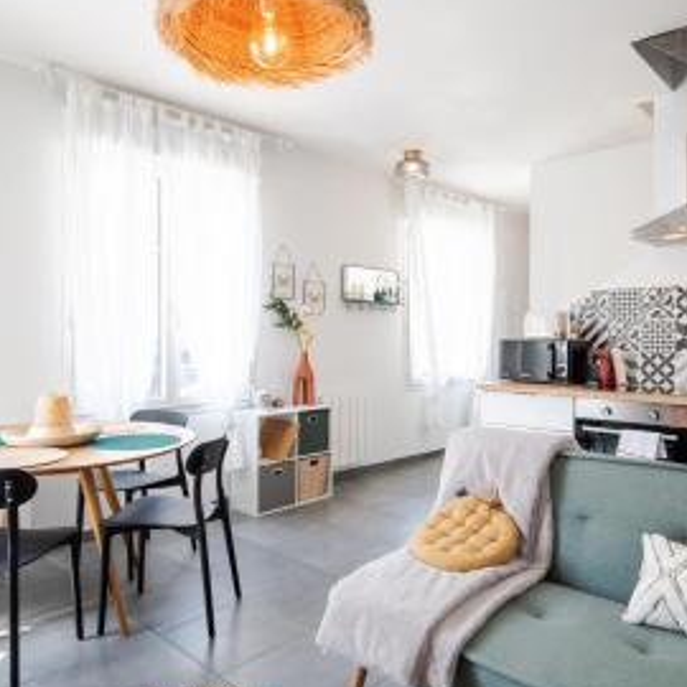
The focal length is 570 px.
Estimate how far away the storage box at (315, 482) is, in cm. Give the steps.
Edges: (313, 455), (313, 502)
True size ≈ 34.4 cm
Size in the image = 502 − 455 = 47 px
Distance from the camera = focal length × true size / size in the image = 570 × 34.4 / 47 = 417.2 cm
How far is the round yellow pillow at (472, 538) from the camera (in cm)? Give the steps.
Edges: (411, 537), (522, 537)
True size ≈ 36.5 cm
Size in the image = 522 − 411 = 111 px
Distance from the camera = focal length × true size / size in the image = 570 × 36.5 / 111 = 187.4 cm
